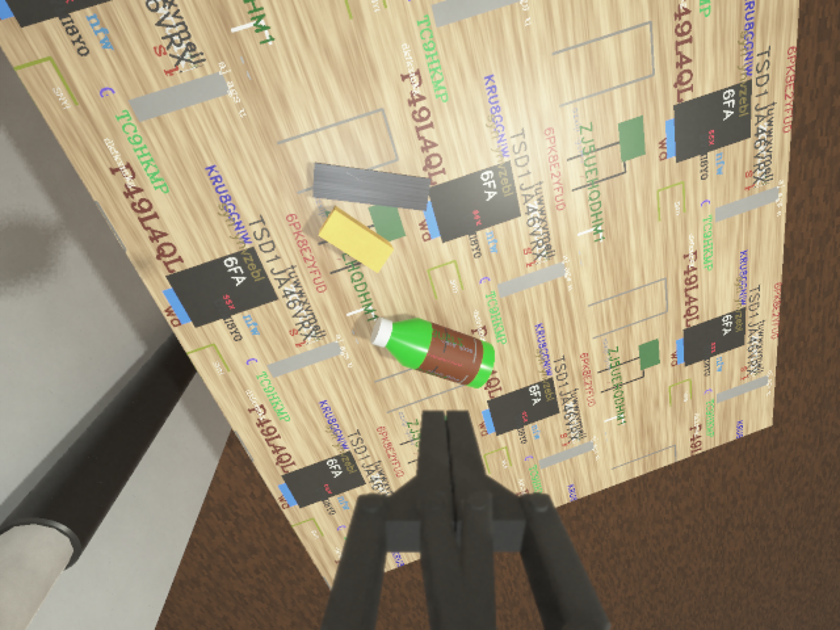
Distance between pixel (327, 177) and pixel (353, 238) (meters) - 0.06 metres
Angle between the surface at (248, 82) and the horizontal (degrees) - 0 degrees
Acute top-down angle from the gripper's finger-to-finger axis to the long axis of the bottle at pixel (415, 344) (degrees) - 24 degrees
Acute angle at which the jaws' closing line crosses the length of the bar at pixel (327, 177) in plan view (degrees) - 8 degrees
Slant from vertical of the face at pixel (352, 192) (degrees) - 90 degrees
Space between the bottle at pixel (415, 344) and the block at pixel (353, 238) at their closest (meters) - 0.05 metres
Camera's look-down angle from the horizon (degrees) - 66 degrees
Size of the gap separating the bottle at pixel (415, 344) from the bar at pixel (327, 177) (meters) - 0.11 metres
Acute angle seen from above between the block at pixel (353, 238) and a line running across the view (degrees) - 36 degrees
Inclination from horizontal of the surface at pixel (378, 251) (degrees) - 1 degree
